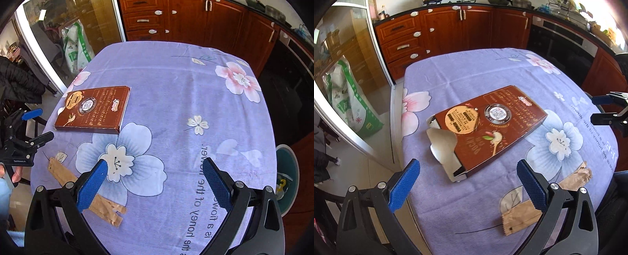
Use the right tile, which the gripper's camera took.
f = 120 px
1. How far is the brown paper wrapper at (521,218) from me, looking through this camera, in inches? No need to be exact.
4
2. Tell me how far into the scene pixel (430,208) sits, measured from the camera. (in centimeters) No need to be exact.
12
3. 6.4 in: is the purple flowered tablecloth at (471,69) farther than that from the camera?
Yes
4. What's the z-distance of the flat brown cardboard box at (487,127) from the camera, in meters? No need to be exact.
0.17
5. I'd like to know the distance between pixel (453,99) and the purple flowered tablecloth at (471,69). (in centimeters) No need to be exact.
13
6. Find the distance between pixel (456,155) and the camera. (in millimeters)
147
